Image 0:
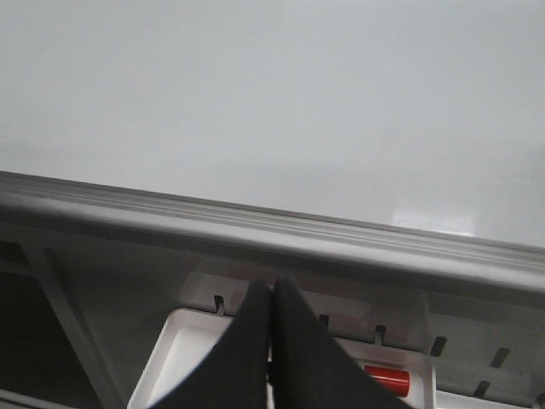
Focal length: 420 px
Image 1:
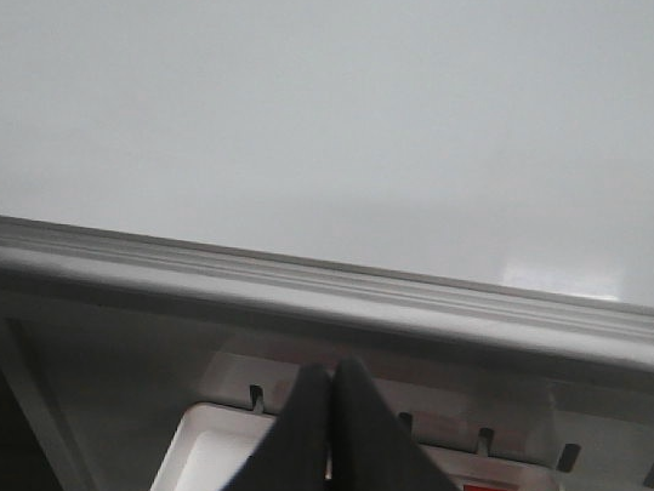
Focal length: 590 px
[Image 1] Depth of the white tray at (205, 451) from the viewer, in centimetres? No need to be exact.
33 centimeters.
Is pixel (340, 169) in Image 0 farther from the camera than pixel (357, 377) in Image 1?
Yes.
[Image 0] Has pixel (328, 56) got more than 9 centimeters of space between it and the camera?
Yes.
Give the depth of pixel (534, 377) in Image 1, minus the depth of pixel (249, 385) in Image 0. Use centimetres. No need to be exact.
15 centimeters.
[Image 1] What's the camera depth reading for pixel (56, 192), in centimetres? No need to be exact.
24 centimeters.
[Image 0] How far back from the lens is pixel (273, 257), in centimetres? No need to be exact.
21 centimeters.
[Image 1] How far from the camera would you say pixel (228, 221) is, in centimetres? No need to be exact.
22 centimeters.
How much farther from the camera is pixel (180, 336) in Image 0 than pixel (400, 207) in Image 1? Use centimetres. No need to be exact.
12 centimeters.
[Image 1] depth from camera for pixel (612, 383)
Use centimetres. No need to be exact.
20 centimeters.
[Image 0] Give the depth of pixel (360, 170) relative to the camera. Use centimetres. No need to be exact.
21 centimeters.
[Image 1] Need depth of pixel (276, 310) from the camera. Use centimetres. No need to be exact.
21 centimeters.
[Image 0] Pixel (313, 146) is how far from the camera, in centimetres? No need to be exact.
21 centimeters.
